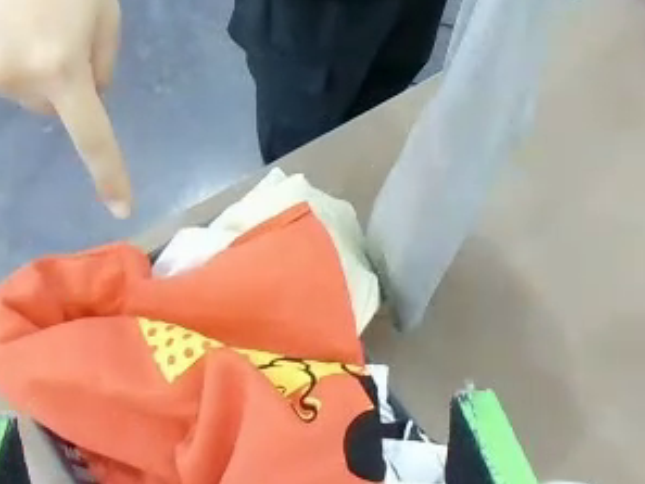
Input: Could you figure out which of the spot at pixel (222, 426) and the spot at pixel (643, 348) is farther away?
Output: It would be the spot at pixel (643, 348).
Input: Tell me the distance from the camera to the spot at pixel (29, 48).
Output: I'd say 30.7 centimetres.
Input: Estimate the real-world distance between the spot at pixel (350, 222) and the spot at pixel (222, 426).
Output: 20.7 centimetres
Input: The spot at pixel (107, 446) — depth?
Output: Close to 49.3 centimetres.
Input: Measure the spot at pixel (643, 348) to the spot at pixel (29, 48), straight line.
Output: Looks like 59.0 centimetres.
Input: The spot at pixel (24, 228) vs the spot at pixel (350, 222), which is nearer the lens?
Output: That would be the spot at pixel (350, 222).
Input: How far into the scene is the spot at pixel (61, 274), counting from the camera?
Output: Its depth is about 54.4 centimetres.
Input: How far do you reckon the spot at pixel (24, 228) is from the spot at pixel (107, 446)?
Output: Roughly 126.0 centimetres.
